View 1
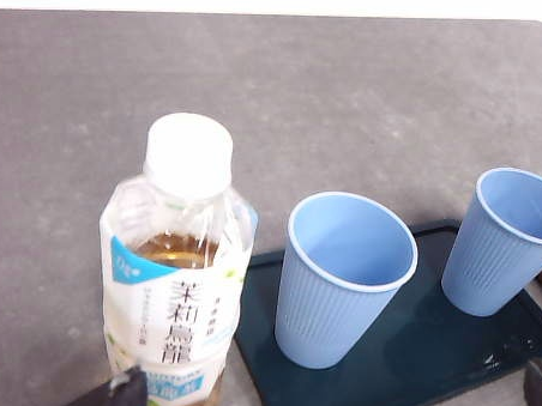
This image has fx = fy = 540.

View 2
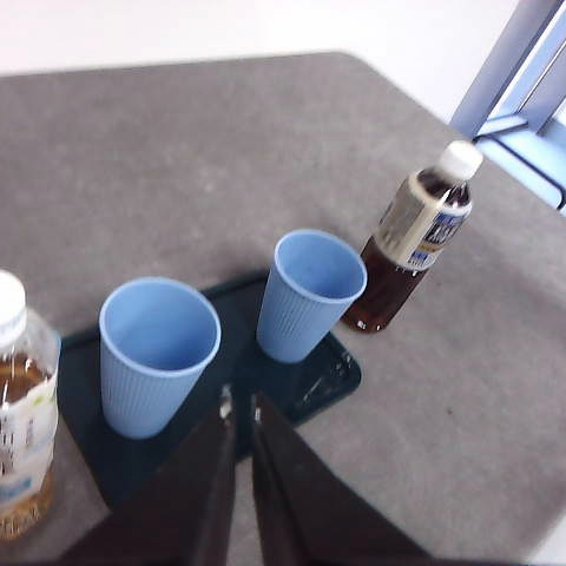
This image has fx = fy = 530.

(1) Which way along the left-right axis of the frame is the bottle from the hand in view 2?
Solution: right
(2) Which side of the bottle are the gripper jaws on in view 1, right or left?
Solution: right
